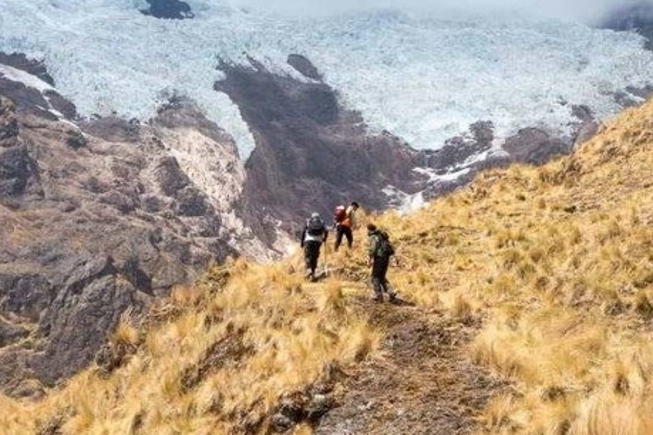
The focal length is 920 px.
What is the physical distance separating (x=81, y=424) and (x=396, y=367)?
8220 mm

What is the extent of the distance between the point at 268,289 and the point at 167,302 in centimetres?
441

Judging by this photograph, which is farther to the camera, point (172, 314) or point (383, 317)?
point (172, 314)

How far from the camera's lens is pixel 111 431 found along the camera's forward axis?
1812cm

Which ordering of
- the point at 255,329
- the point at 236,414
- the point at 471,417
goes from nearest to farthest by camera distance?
the point at 471,417 < the point at 236,414 < the point at 255,329

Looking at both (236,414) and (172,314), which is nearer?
(236,414)

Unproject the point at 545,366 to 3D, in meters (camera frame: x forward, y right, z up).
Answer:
(14.39, 3.40, -2.31)

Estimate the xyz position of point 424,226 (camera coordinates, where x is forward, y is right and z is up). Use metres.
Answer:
(28.23, 2.99, -0.29)

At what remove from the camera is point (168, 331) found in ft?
69.0

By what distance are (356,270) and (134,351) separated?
5.74 metres

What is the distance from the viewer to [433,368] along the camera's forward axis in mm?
15173

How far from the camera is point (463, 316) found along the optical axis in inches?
704

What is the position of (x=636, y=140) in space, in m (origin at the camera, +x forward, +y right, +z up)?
(31.12, 10.29, 2.57)

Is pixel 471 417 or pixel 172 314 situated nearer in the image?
pixel 471 417

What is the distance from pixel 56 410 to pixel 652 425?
16.6m

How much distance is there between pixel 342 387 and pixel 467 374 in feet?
6.63

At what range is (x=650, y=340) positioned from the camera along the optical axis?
506 inches

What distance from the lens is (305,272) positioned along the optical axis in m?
23.1

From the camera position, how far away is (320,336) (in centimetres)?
1676

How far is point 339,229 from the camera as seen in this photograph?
25.3 m

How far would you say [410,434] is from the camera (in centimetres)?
1290

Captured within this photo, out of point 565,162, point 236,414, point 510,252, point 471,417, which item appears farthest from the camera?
point 565,162

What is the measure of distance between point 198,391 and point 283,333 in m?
2.00
